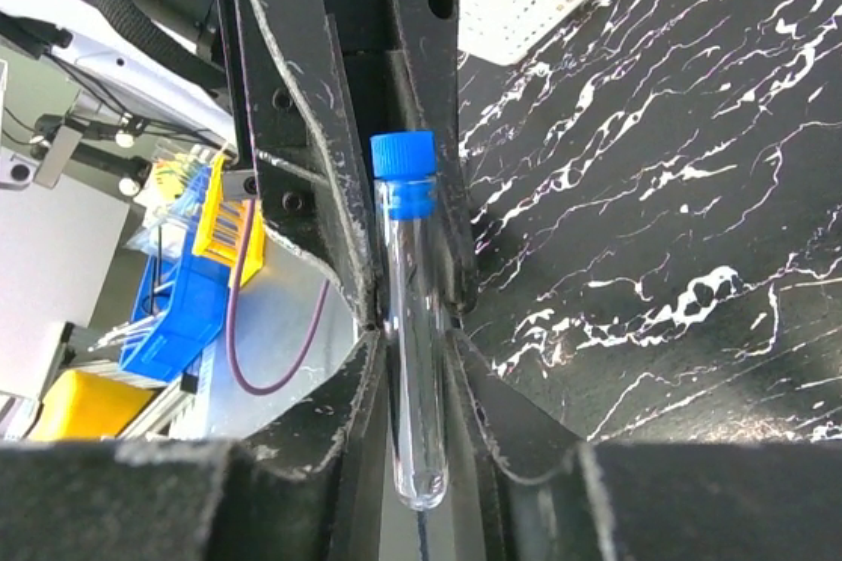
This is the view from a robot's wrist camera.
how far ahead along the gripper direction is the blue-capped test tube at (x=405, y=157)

I'd say 0.6 cm.

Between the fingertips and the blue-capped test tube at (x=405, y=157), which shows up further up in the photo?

In the photo, the blue-capped test tube at (x=405, y=157) appears further up.

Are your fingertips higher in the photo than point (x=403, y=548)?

Yep.

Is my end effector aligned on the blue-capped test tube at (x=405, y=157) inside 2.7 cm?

Nope.

